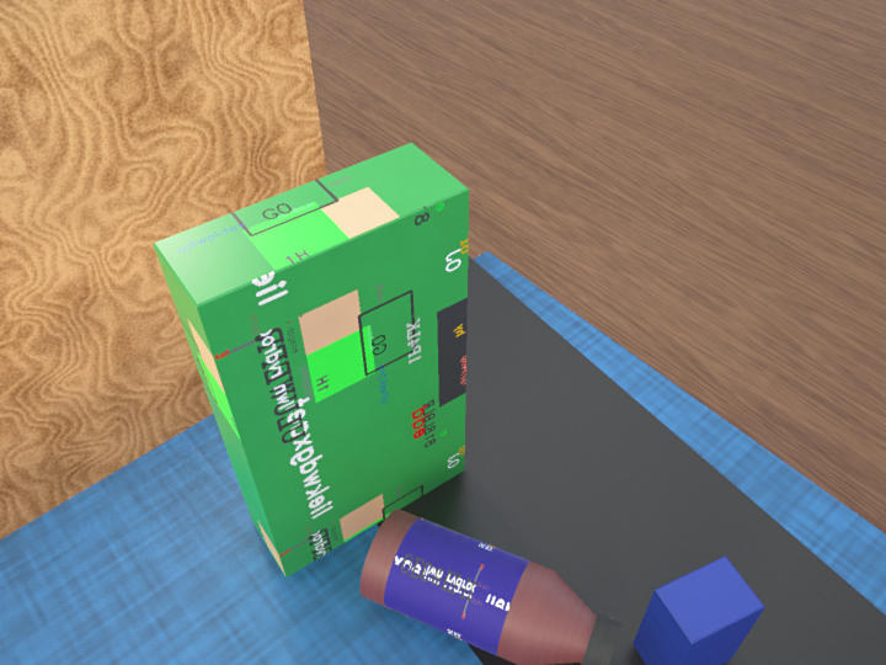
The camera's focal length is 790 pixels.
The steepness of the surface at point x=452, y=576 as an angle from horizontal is 19 deg.
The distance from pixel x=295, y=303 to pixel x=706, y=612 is 24.8 centimetres.
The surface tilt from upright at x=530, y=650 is 21 deg.
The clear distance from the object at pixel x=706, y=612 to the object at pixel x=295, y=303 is 14.9 centimetres.
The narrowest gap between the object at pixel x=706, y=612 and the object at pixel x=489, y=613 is 1.0 centimetres.
